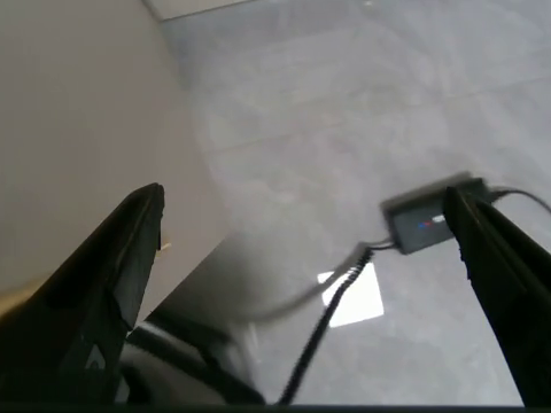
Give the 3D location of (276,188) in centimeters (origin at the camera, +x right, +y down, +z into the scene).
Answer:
(0.1, -3.6, 76.8)

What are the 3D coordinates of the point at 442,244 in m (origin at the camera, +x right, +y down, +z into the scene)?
(0.344, 0.079, 0.767)

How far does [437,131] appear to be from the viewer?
767mm

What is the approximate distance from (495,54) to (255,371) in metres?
0.833

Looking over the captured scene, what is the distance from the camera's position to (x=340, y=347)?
0.792 meters

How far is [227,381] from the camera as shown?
0.559 m

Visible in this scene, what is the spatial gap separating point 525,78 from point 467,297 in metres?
0.472

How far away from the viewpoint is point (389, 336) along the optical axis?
790mm

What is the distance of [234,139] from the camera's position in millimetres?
762

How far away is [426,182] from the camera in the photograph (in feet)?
2.519

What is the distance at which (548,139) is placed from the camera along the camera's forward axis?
771 mm

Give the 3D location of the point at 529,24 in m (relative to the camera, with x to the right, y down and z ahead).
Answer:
(0.530, -0.379, 0.769)

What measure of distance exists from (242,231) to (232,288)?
12.2 centimetres

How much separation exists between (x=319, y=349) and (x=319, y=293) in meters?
0.123

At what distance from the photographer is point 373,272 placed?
30.55 inches

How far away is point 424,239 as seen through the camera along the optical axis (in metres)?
0.720

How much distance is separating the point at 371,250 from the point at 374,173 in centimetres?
15.9

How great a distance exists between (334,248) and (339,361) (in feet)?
0.806
